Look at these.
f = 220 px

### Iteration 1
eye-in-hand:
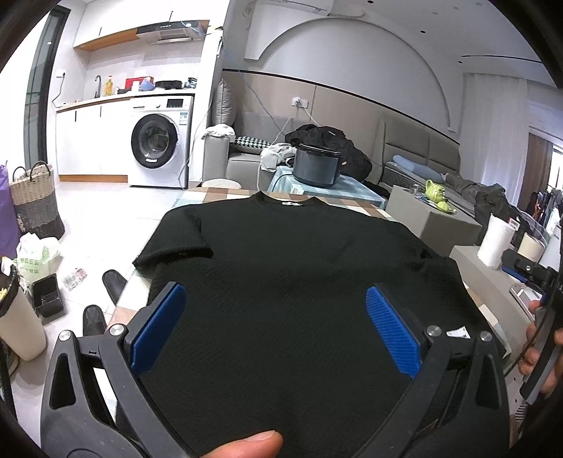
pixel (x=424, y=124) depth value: 9 ft

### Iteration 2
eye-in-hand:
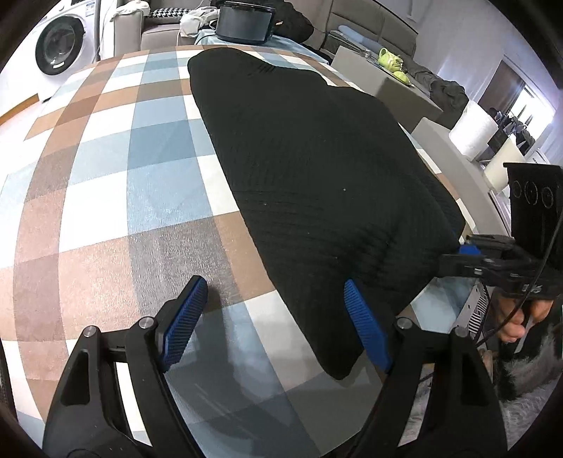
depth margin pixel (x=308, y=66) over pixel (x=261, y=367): 1 ft
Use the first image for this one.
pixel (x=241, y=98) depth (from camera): 8 ft
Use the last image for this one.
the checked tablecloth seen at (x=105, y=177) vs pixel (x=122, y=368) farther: the checked tablecloth seen at (x=105, y=177)
